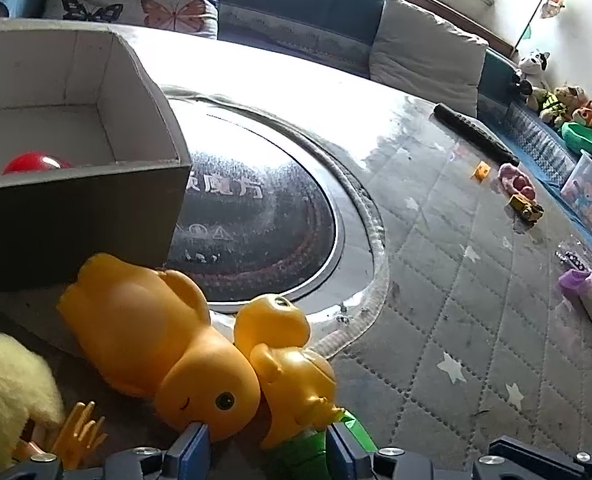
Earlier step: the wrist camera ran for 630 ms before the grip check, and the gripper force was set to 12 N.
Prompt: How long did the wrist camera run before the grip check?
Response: 630 ms

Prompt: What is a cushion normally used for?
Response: Sitting or leaning on comfortably

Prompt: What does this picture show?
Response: A tabletop with a quilted, star-patterned cover holds orange toys, an open box and other small items, with cushions and soft toys in the background.

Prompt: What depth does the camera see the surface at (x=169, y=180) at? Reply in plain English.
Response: Estimated at 20.5 cm.

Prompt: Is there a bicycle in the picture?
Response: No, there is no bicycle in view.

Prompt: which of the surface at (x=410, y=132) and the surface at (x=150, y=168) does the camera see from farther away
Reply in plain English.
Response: The farther one is the surface at (x=410, y=132).

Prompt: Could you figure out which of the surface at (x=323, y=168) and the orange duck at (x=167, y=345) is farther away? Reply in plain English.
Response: The surface at (x=323, y=168) is more distant.

